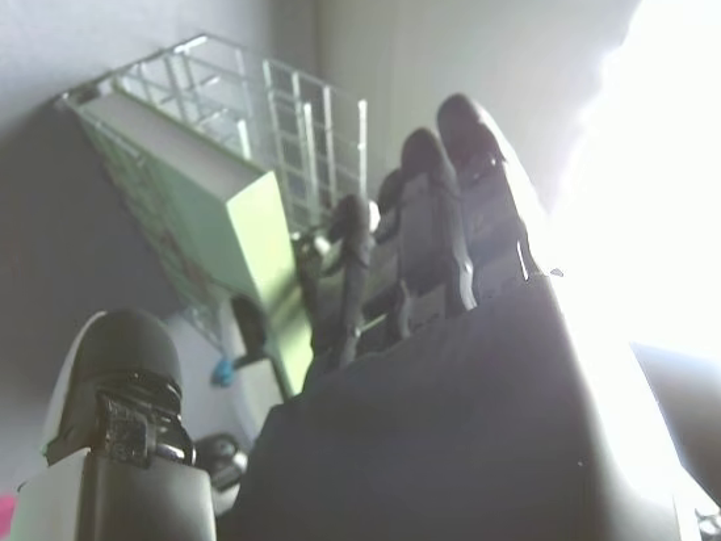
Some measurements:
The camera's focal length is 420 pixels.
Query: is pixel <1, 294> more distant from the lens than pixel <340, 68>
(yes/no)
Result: No
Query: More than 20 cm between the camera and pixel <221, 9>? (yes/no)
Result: Yes
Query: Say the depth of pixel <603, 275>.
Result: Looking through the camera, pixel <603, 275> is about 43.9 cm away.
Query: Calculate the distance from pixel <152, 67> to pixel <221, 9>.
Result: The direct distance between pixel <152, 67> and pixel <221, 9> works out to 6.9 cm.
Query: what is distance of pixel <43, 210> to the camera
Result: By my estimate, pixel <43, 210> is 28.7 cm from the camera.
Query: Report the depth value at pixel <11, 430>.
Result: Pixel <11, 430> appears at a camera distance of 35.1 cm.
